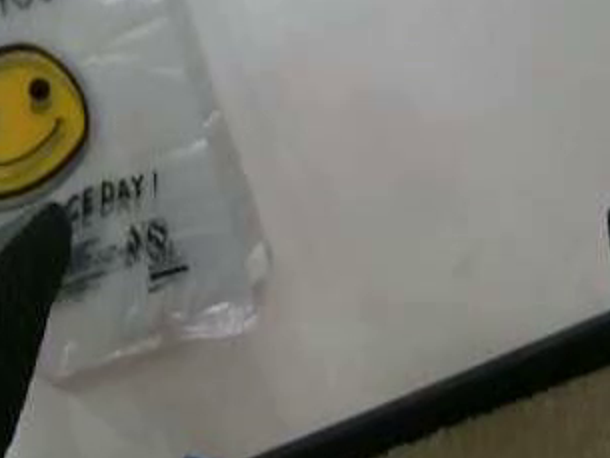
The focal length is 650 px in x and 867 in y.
Query: At what distance from the camera does the point at (531, 431) appear?
A: 147 centimetres
B: 70 centimetres
Result: B
Query: Any idea how far the point at (127, 73) is from the point at (139, 127)?
A: 2 centimetres
B: 3 centimetres
Result: B
Query: How far back from the lens is the point at (207, 239)?
A: 55 centimetres
B: 99 centimetres
C: 177 centimetres
Result: A
Query: I need the depth offset of the point at (439, 133) relative to the point at (127, 73), please.
A: 5 centimetres
B: 9 centimetres
C: 15 centimetres
D: 26 centimetres
Result: B
Query: Would you say the point at (225, 379) is behind the point at (139, 127), depth-wise, from the camera's view?
A: Yes
B: No
Result: A
